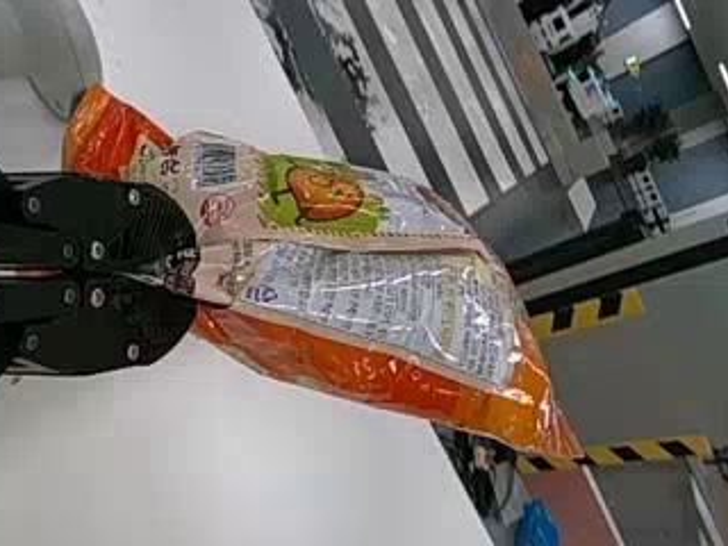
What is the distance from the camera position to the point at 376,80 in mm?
2668

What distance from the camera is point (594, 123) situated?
341.85 inches

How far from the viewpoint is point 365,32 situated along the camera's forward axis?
2.783 meters

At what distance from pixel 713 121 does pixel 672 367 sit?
40.197 feet

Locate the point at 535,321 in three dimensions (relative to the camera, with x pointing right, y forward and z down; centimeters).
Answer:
(73.4, 214.0, 21.0)

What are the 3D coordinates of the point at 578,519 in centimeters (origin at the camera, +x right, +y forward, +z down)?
(117.2, 272.4, 135.1)

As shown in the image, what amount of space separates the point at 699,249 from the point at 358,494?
1039 mm

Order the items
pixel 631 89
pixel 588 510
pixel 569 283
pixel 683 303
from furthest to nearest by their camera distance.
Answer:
pixel 631 89, pixel 588 510, pixel 569 283, pixel 683 303

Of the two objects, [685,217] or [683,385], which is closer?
[683,385]

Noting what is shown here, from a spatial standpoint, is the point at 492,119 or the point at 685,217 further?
the point at 685,217

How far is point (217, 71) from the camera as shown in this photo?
0.462m

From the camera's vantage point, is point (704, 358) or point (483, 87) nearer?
point (704, 358)

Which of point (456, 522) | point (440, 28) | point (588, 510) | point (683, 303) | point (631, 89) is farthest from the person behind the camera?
point (631, 89)

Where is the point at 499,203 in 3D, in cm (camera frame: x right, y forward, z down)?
(99.8, 369.1, -51.5)

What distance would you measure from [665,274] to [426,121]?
2.148 metres

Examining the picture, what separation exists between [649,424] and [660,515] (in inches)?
110.64

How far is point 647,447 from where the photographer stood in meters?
2.048

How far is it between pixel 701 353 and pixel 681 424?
31.0 cm

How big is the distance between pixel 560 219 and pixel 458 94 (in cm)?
210.5

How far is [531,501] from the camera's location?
2313 millimetres

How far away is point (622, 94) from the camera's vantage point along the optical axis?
12.087 metres

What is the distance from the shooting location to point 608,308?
1.981 metres

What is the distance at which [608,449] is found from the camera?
2.127m
